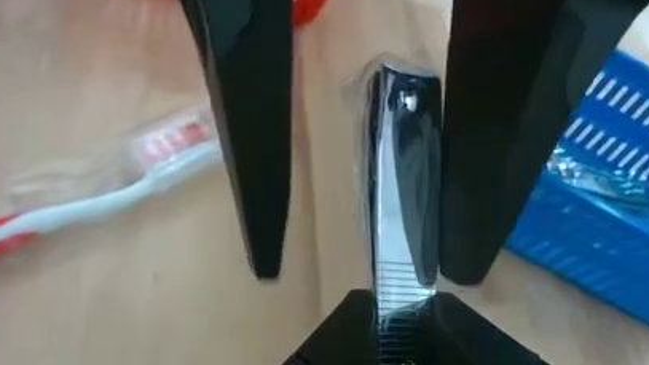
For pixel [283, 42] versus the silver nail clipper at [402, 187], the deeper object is the silver nail clipper at [402, 187].
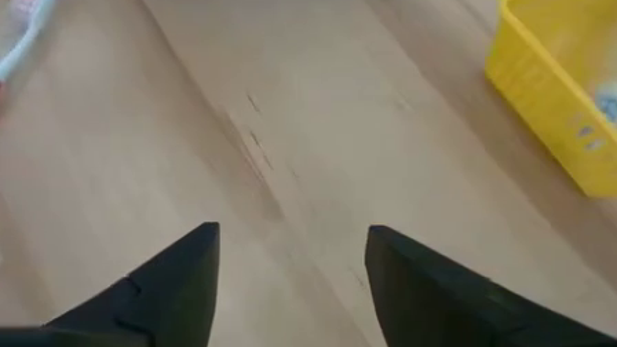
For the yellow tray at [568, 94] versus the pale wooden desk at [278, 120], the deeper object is the pale wooden desk.
